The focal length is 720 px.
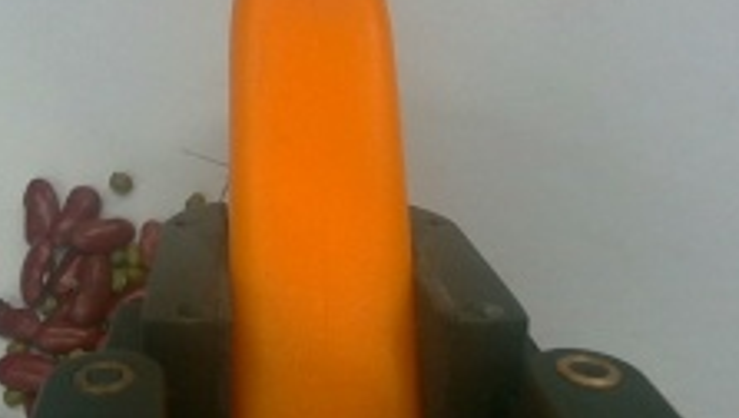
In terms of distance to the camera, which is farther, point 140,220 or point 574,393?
point 140,220

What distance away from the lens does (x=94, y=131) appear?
17.6 cm

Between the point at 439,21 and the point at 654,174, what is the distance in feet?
0.214

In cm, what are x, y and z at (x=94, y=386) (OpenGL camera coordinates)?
(-2.7, -1.8, -6.7)

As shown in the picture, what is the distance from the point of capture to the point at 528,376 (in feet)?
0.247

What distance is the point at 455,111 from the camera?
0.189m

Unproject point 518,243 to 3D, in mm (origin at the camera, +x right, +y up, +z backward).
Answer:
(34, -9, -178)

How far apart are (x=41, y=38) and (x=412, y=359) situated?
0.492 feet

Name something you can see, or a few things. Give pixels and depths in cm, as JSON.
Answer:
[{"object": "grey-bristled brush", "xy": [319, 286], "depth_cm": 7.7}]

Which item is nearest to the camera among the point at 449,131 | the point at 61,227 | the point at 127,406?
the point at 127,406

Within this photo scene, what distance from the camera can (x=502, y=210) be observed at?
7.12 inches

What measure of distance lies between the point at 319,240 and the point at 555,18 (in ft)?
0.477

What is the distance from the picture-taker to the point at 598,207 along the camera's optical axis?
184 millimetres

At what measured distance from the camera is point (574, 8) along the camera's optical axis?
0.665 ft

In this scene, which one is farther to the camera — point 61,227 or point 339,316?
point 61,227

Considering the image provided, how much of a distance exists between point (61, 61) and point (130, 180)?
0.040m

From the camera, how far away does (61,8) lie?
0.613ft

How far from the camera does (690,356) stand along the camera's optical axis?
17.4 cm
